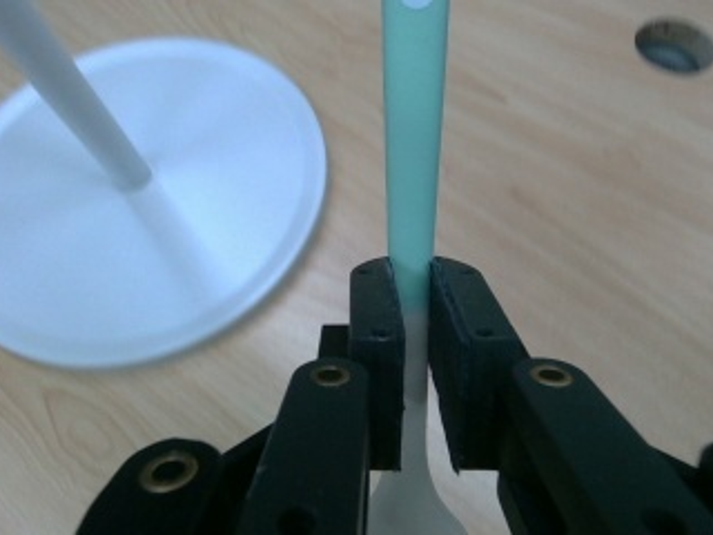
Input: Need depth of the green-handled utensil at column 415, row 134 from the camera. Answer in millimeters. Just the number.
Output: 83
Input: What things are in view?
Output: In view are a black gripper, a utensil with a green and pale grey handle, a round white base with an upright post, and a wood-grain tabletop with a round hole.
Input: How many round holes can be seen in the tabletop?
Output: One round hole can be seen in the tabletop.
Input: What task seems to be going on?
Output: The gripper seems to be holding a utensil by its handle, perhaps to pick it up or move it.
